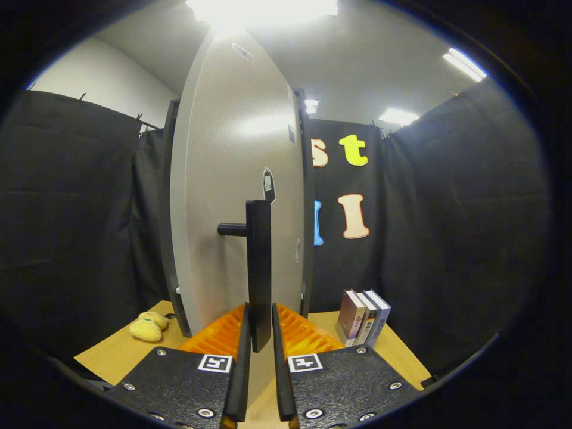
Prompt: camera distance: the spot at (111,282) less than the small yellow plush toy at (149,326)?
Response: no

